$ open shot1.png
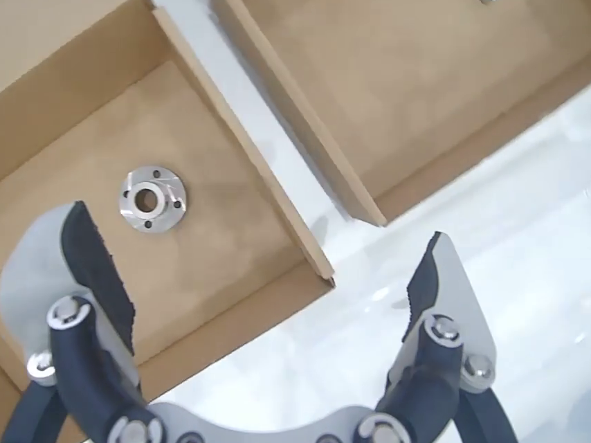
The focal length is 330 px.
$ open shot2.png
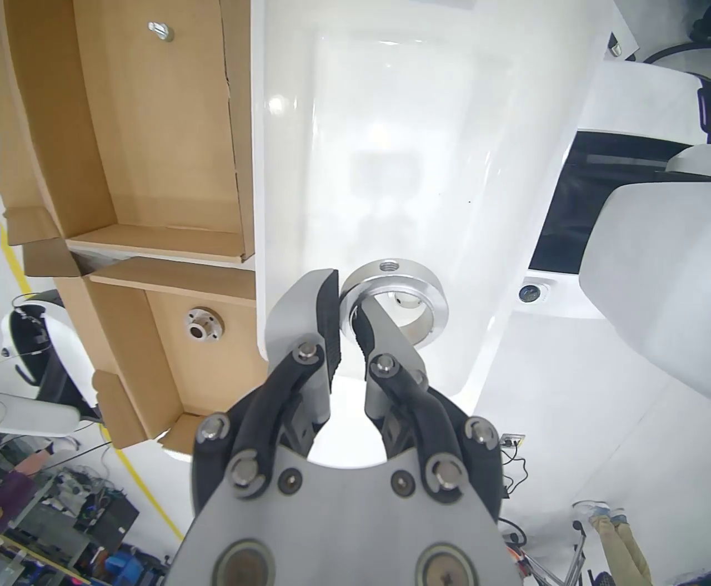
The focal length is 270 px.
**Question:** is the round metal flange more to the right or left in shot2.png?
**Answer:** left

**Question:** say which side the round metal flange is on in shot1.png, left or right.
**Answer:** left

